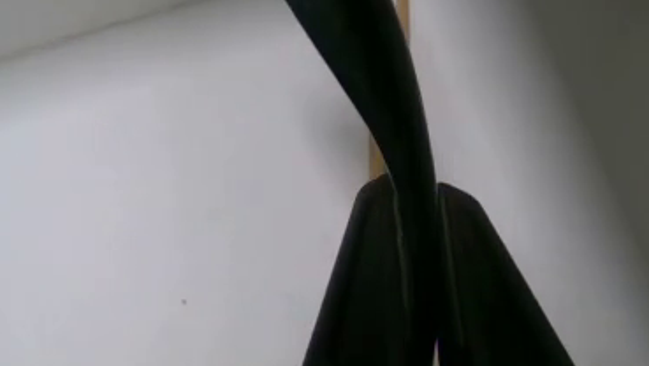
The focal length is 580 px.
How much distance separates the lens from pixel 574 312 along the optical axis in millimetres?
194

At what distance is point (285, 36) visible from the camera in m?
0.223

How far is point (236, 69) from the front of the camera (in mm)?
220

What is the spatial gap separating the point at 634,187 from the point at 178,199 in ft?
0.546

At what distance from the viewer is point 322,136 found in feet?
0.700

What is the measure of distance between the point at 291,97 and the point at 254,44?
0.025 metres

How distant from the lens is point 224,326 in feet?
0.644

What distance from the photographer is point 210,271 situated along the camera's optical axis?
20.1 centimetres

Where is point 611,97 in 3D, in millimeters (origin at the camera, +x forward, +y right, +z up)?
(214, 110, 33)

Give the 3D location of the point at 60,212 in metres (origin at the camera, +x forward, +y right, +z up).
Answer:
(0.208, -0.091, -0.010)

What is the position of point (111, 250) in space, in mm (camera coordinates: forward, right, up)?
(204, -73, -24)

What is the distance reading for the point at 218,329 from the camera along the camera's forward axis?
0.644 feet

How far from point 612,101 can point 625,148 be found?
19 mm

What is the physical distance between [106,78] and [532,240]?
0.166m

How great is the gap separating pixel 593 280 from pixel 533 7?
108 mm

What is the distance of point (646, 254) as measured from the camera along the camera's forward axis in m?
0.198

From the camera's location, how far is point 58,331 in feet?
0.650

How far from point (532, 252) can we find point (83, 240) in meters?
0.158
